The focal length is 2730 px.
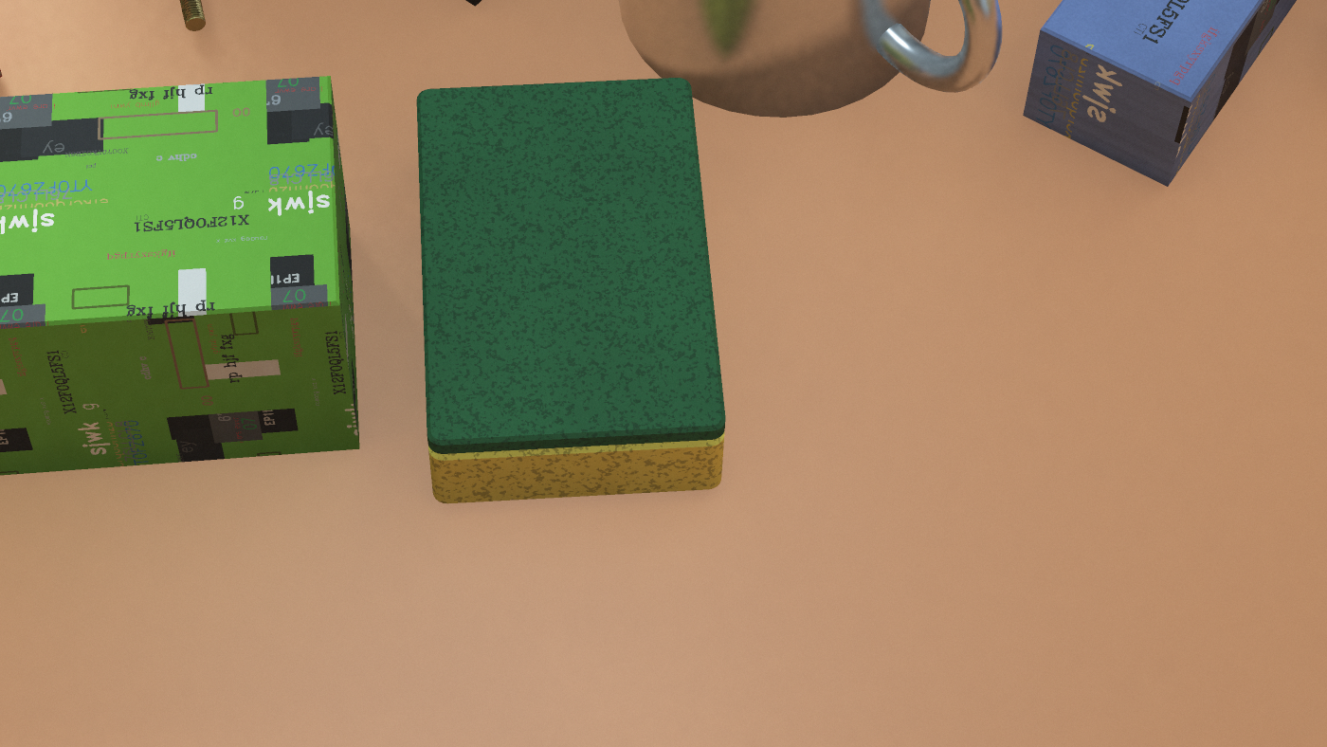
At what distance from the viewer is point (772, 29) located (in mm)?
740

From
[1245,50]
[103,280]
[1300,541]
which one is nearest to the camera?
[103,280]

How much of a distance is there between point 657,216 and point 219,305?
0.12 meters

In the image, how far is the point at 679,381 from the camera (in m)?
0.68

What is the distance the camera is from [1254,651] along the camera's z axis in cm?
67.9

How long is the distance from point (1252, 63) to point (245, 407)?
12.09 inches

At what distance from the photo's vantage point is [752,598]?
0.68 metres

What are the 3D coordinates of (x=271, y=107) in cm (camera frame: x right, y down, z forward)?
(-9.8, -6.7, 68.5)

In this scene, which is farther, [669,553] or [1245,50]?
[1245,50]

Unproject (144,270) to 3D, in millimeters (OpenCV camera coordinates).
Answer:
(-125, -25, 656)

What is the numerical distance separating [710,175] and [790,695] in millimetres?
162

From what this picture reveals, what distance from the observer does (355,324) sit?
0.73m

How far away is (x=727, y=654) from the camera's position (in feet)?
2.22

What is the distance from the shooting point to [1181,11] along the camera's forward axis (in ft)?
2.44

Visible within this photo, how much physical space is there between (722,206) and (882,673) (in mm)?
149

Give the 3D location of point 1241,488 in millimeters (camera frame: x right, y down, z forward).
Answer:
(149, 30, 705)

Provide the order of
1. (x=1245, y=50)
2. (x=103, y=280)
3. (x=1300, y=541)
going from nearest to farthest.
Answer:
(x=103, y=280) → (x=1300, y=541) → (x=1245, y=50)

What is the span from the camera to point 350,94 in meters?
0.77

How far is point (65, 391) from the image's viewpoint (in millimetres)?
671

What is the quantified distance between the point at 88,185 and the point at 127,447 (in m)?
0.07

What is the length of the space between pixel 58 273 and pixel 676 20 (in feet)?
0.63

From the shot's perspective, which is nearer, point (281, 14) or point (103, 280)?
point (103, 280)
